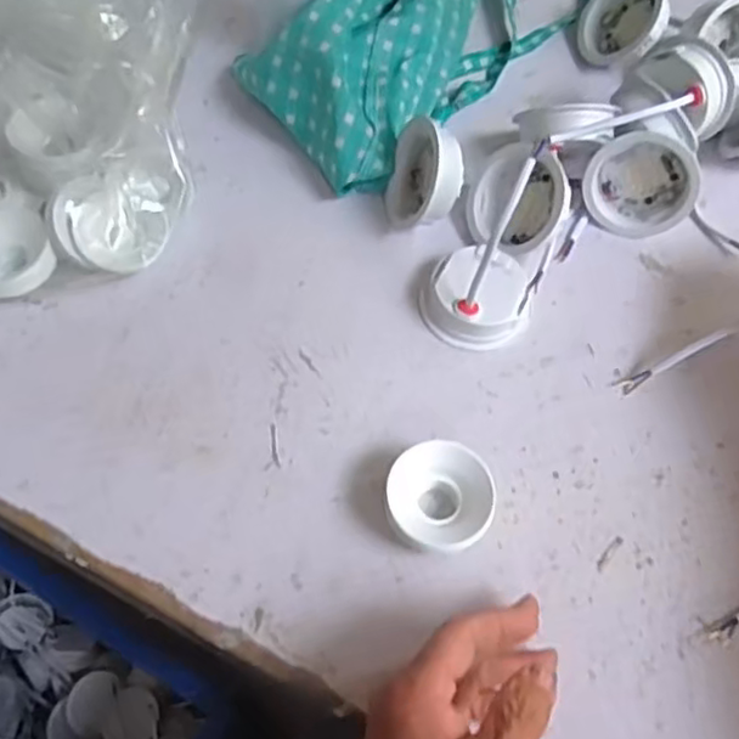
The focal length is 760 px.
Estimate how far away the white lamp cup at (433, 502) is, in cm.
41.1
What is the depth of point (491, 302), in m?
0.47
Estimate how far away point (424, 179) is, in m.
0.47
